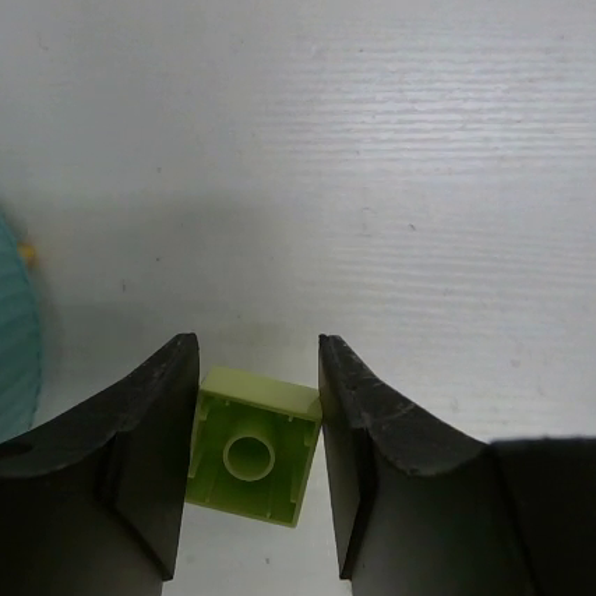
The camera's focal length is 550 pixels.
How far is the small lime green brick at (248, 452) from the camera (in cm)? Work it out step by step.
Physical size ≈ 3.4 cm
Edges: (234, 512), (267, 378)
Size in pixels = √((267 − 234)² + (512 − 378)²) = 138 px
Distance = focal length × physical size / size in pixels = 550 × 3.4 / 138 = 13.6 cm
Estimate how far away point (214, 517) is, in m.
0.196
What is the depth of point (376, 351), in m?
0.185
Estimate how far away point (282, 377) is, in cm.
18.7
